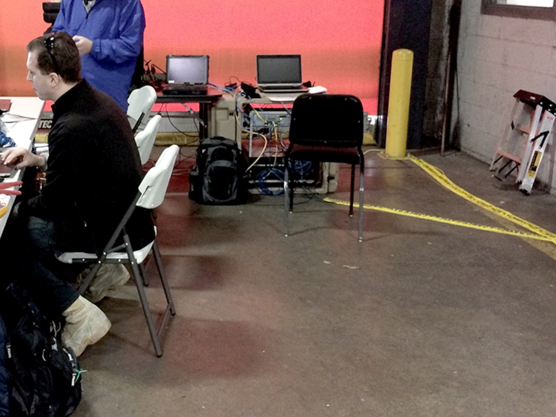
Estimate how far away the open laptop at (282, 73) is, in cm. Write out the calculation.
Opposite edges: (256, 73), (301, 73)
Actual span ~ 31.6 cm
Span in pixels = 301 - 256 = 45 px
Focal length ~ 780 px
Depth = focal length * actual span / span in pixels = 780 * 31.6 / 45 = 547.7 cm
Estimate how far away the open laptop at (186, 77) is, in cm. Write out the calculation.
Opposite edges: (165, 75), (208, 75)
Actual span ~ 29.8 cm
Span in pixels = 208 - 165 = 43 px
Depth = focal length * actual span / span in pixels = 780 * 29.8 / 43 = 540.6 cm
